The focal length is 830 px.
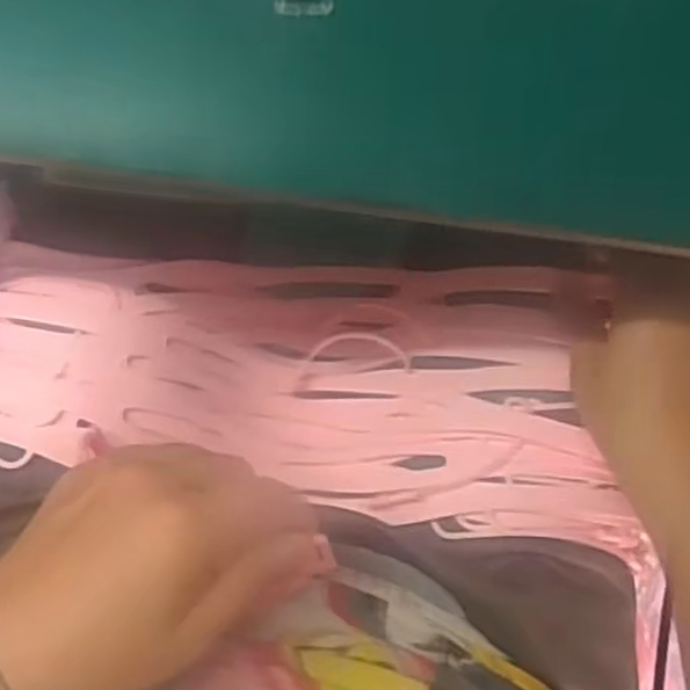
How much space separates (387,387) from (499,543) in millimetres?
101

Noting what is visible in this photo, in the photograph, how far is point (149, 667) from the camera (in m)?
0.251

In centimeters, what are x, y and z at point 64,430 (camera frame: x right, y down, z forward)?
(-13.6, 4.2, 39.2)

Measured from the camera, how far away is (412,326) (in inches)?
18.33

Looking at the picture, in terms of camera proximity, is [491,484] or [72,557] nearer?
[72,557]

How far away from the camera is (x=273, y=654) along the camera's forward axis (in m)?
0.319

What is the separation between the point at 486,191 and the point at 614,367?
0.113 metres

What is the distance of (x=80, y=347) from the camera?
1.310 feet

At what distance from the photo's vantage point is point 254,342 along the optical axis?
46.7 cm

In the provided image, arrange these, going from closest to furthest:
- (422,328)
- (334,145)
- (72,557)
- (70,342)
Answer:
(72,557) → (334,145) → (70,342) → (422,328)

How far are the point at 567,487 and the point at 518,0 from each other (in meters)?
0.237

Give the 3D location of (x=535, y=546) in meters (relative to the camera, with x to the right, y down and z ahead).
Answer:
(0.094, 0.102, 0.426)

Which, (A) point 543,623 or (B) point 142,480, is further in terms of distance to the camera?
(A) point 543,623

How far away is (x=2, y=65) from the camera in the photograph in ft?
0.962

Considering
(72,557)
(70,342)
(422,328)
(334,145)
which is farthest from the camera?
(422,328)

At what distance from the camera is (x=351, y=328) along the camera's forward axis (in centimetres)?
46.7

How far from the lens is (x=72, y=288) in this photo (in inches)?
16.24

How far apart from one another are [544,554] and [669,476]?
0.083 metres

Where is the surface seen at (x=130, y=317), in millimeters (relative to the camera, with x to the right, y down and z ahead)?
(-108, -13, 407)

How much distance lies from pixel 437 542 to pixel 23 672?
0.226 meters

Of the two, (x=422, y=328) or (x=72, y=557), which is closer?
(x=72, y=557)

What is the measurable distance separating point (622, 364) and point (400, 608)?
5.76 inches

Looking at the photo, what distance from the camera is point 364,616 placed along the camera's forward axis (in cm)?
36.1
